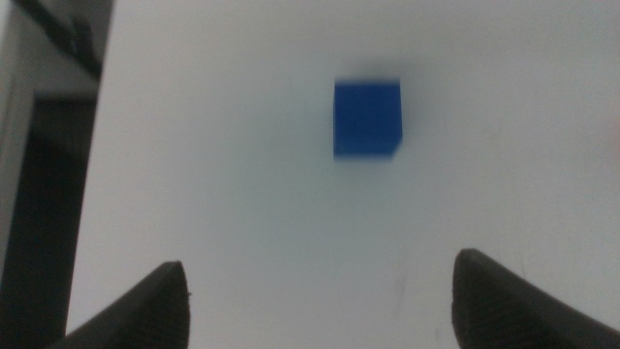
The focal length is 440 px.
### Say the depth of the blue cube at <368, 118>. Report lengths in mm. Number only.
304

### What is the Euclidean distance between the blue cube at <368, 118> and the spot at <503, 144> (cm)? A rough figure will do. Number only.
12

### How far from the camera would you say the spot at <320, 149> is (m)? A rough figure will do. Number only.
0.35

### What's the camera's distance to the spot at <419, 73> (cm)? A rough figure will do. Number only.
37

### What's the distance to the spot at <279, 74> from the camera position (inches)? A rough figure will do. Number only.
15

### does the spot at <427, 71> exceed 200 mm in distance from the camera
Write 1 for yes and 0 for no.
1

